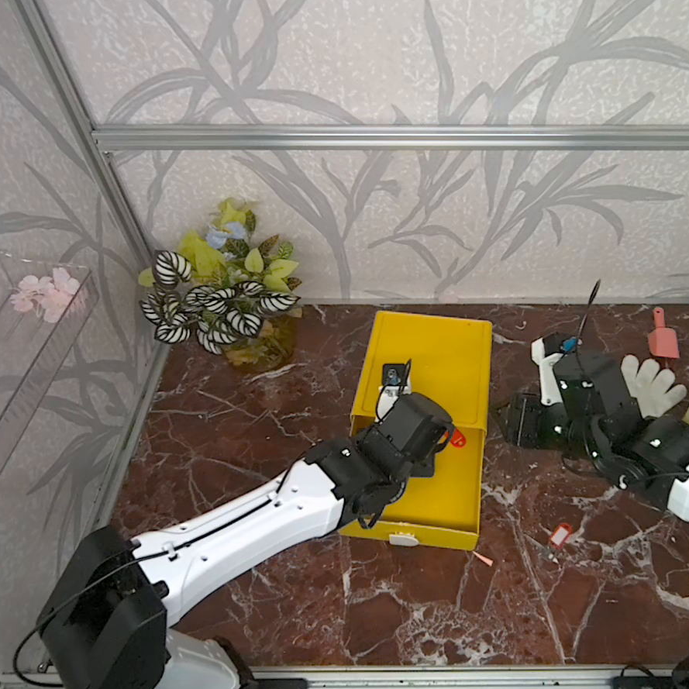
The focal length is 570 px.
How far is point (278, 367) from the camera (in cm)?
112.5
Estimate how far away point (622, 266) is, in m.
1.217
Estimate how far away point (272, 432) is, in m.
1.030
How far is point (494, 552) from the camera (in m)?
0.889
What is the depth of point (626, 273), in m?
1.229
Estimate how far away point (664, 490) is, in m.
0.538
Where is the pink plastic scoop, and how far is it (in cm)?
(664, 344), 113.2 cm
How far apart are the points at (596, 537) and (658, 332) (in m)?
0.464
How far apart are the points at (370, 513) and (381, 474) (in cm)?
4.3
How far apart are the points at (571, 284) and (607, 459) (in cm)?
73.3
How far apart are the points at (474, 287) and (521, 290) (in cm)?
10.7
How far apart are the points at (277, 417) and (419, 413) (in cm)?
51.3
